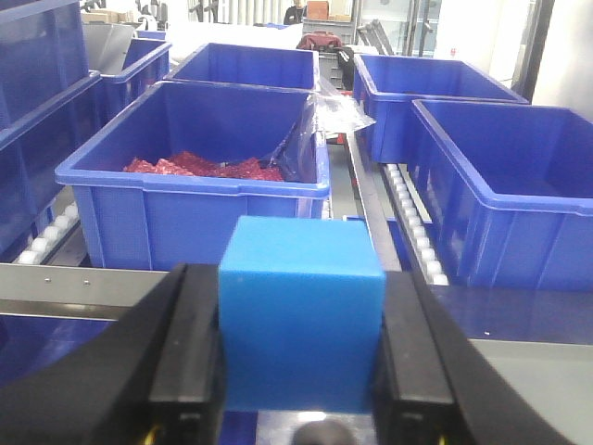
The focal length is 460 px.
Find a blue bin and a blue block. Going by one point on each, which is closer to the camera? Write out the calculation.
Blue bin: at (387, 81), depth ≈ 134.1 cm
Blue block: at (303, 280), depth ≈ 8.8 cm
Depths: 8.8 < 134.1
Closer: blue block
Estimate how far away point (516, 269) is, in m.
0.644
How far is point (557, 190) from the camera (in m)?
0.986
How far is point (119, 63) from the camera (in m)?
1.210
